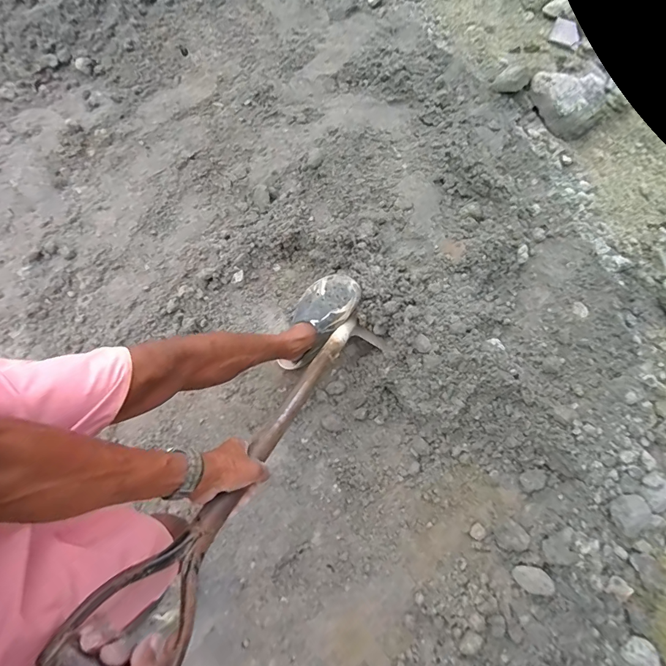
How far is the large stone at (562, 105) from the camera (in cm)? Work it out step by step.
Edges: (529, 93), (605, 93)
Actual size ~ 22.4 cm
Size in pixels = 605 - 529 = 76 px
Focal length ~ 400 px
Depth = focal length * actual size / size in pixels = 400 * 22.4 / 76 = 117.9 cm
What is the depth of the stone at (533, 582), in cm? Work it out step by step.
Edges: (512, 575), (554, 585)
Actual size ~ 8.9 cm
Size in pixels = sqrt((554 - 512)**2 + (585 - 575)**2) = 43 px
Depth = focal length * actual size / size in pixels = 400 * 8.9 / 43 = 82.8 cm
